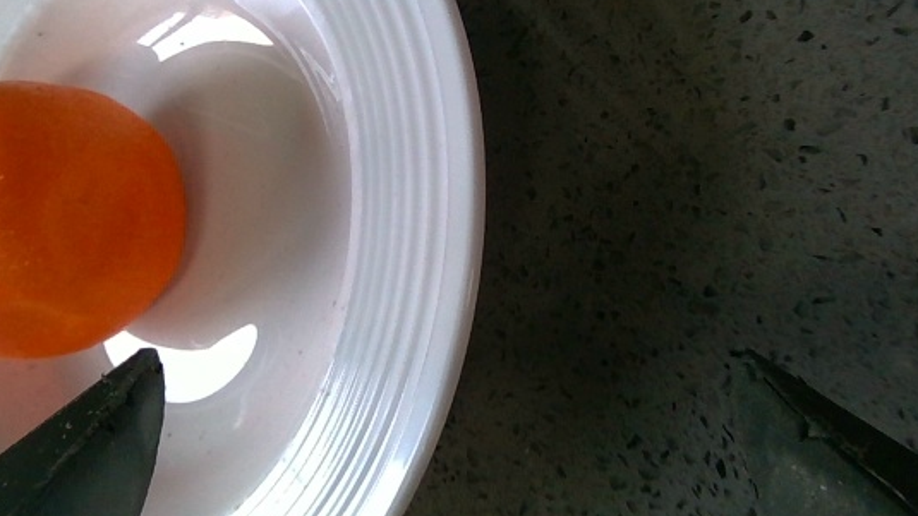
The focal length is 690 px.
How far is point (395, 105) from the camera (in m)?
0.131
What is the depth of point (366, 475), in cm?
12.2
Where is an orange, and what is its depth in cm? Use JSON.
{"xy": [38, 232], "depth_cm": 15.4}
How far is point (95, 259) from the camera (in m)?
0.163
